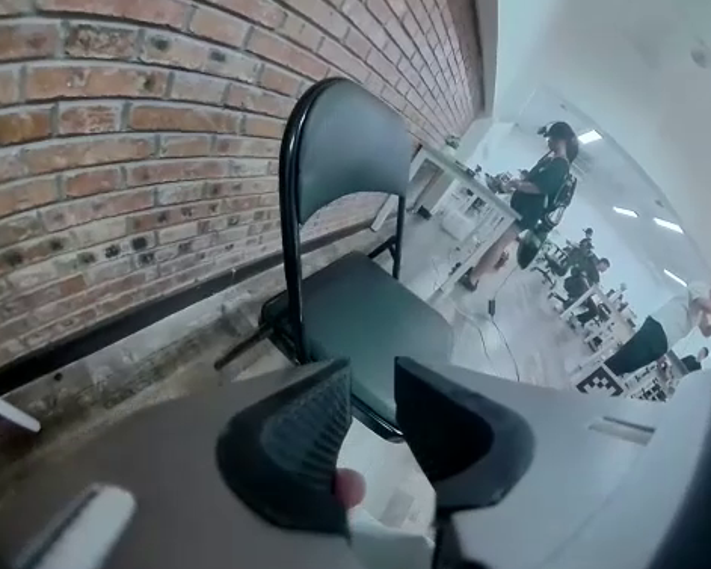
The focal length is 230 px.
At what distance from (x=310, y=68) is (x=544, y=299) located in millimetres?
4423

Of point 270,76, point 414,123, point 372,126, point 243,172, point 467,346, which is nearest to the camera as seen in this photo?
point 372,126

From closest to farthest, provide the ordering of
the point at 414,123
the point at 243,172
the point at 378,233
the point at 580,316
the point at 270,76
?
the point at 270,76, the point at 243,172, the point at 414,123, the point at 378,233, the point at 580,316

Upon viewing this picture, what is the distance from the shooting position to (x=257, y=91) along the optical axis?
36.6 cm

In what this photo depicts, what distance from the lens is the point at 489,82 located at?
1.074m

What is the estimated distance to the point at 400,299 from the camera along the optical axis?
615 mm

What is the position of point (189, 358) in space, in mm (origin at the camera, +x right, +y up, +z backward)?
(-499, -235, -615)

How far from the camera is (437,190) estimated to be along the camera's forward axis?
95.16 inches

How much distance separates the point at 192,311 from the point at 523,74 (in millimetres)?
3357

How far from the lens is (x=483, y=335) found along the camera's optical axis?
1.509 m

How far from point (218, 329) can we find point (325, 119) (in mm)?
736

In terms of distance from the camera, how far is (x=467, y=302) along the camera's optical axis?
5.653 ft

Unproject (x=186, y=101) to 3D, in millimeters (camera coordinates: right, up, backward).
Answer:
(-316, 313, -283)

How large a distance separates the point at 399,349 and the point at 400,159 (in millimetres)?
424

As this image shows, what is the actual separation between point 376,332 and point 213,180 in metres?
0.520

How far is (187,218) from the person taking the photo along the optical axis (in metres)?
0.489

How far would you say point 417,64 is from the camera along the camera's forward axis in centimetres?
62.0

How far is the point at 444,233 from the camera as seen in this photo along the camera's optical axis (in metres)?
2.673

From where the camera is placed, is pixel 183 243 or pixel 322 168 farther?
pixel 183 243

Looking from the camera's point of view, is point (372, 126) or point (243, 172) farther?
point (243, 172)

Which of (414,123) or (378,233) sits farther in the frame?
(378,233)

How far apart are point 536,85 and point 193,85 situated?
3042mm

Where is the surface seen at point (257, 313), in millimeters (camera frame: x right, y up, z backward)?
(-367, -113, -837)
